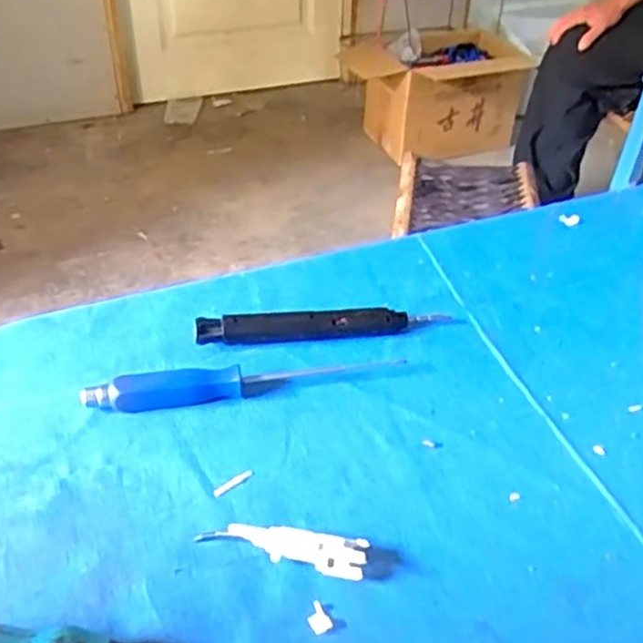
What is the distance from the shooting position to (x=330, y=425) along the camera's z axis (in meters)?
0.418

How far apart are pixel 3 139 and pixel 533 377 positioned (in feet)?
6.299

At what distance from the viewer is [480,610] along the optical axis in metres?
0.333

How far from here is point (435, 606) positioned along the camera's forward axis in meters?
0.333

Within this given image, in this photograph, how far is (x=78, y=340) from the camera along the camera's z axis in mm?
469

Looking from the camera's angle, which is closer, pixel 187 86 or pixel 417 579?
pixel 417 579

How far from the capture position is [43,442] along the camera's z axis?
40.3 centimetres

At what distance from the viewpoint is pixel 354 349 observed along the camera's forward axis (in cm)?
47.1

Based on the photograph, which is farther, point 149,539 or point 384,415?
point 384,415

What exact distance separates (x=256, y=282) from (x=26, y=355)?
0.534 ft

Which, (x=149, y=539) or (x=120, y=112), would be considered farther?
(x=120, y=112)

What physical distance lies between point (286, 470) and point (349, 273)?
18.5 cm

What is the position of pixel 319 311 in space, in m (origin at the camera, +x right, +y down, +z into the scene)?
(-0.002, -0.007, 0.482)

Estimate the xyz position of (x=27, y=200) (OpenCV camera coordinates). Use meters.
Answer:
(-0.725, -0.298, 1.781)

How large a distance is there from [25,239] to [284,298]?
1.354 m

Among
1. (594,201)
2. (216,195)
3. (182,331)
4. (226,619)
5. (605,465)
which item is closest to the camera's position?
(226,619)

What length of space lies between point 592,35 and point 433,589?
1.412 meters

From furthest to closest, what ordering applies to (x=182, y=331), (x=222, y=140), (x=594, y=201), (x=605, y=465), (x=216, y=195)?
(x=222, y=140), (x=216, y=195), (x=594, y=201), (x=182, y=331), (x=605, y=465)

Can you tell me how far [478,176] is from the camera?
53.56 inches

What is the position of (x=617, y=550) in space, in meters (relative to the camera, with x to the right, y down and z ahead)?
(0.148, 0.115, 0.358)

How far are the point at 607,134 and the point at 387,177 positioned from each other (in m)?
0.737

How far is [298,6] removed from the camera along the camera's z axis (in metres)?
2.198

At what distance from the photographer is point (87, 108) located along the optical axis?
6.994 ft
